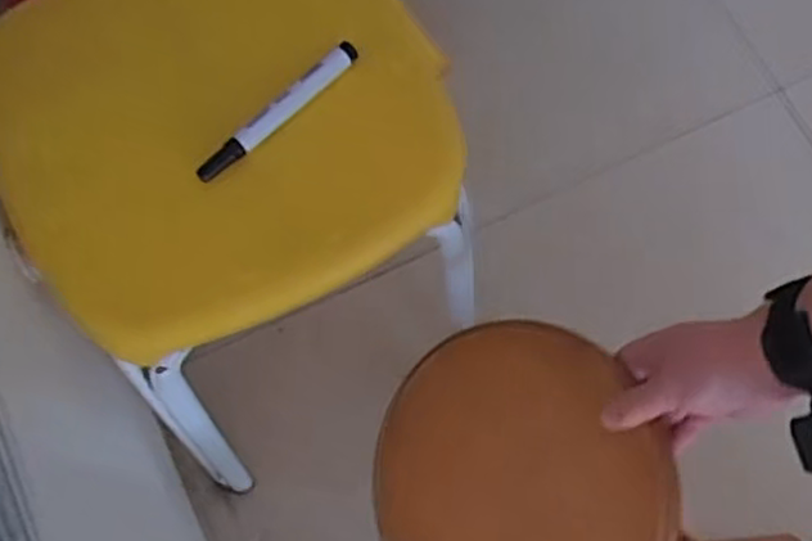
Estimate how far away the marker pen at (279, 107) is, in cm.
56.2
